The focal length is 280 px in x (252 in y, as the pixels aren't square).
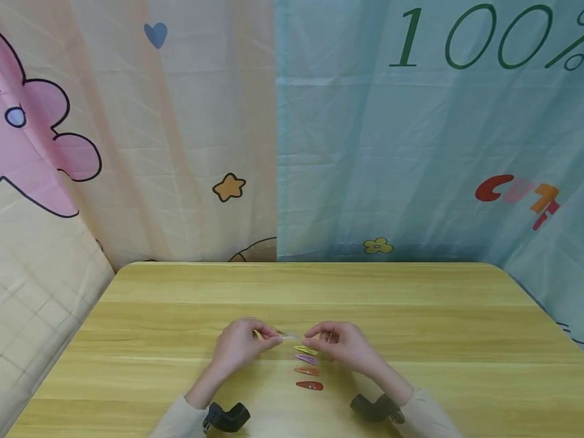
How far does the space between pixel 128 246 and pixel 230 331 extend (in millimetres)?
470

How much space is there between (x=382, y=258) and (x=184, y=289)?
1.885 feet

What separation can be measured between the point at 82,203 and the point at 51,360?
385 mm

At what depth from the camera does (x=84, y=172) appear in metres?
0.610

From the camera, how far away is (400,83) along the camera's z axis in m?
0.566

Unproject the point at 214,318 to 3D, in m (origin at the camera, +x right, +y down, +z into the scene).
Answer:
(-0.168, 0.239, 0.602)

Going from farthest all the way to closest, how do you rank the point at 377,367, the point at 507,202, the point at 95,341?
the point at 507,202 > the point at 95,341 > the point at 377,367

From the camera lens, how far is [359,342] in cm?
44.8

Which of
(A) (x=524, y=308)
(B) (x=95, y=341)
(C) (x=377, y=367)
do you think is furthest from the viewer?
(A) (x=524, y=308)

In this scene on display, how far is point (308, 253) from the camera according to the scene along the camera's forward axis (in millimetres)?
821

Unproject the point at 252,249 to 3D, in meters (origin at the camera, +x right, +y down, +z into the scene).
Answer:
(-0.116, 0.099, 0.826)

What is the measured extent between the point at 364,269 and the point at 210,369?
45.6cm

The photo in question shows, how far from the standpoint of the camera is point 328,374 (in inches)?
20.21

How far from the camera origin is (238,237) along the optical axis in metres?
0.782

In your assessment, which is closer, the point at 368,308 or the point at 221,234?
the point at 368,308

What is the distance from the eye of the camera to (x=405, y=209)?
2.539ft

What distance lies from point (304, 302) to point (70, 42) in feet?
2.286

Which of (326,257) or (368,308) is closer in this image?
(368,308)

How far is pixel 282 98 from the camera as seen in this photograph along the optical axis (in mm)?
538

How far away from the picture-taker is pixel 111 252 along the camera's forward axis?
76.2 cm

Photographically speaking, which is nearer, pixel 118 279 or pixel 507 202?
pixel 118 279

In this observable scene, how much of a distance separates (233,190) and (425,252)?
593 mm

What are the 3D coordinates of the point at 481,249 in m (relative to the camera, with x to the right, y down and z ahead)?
(0.549, 0.099, 0.876)
